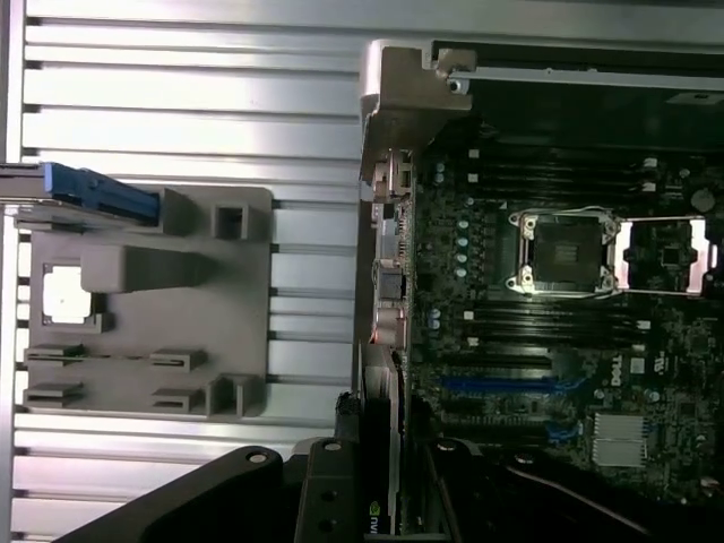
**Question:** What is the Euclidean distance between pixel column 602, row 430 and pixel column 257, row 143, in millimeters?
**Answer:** 395 mm

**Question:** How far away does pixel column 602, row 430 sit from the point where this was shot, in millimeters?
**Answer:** 378 mm

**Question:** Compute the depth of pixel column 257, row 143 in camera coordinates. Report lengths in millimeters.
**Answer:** 405 mm

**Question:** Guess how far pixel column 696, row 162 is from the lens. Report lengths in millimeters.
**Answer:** 378 mm

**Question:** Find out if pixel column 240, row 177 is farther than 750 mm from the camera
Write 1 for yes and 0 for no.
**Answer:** 0

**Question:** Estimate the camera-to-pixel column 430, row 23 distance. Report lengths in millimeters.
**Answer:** 400 mm

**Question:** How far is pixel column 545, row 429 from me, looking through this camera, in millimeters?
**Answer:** 383 mm

